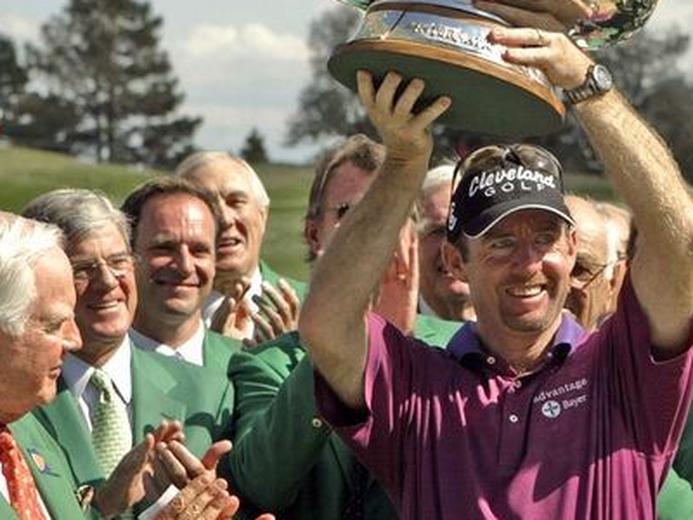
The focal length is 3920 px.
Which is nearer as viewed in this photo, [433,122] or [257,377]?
[433,122]

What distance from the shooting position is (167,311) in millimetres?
14943

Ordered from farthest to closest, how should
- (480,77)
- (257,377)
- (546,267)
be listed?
(257,377) > (546,267) > (480,77)

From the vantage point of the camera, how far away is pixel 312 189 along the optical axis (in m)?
16.1

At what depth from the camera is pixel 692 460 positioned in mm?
12254

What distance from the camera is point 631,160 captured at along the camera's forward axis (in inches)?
396

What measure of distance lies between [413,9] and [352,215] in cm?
130

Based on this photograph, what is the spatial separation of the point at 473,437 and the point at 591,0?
141 centimetres

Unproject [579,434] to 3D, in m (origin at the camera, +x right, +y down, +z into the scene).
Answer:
(0.63, 0.47, 10.59)

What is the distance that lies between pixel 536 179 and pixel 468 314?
4768mm

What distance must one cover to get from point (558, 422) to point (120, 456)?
3.05 metres

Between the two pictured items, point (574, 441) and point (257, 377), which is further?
point (257, 377)

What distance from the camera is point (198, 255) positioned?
49.4ft

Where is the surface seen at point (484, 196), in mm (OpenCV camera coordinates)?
(389, -179, 11056)

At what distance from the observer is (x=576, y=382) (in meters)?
10.8

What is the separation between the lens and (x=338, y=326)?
34.5 ft

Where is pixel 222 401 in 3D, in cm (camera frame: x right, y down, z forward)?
(-43, 49, 1363)

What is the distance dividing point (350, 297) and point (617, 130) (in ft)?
3.07

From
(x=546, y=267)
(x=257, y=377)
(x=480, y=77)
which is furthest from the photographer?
(x=257, y=377)

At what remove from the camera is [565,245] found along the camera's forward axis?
11.2m

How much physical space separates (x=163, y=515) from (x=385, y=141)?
4.04ft

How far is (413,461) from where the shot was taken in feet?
35.4

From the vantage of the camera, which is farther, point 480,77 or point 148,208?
point 148,208
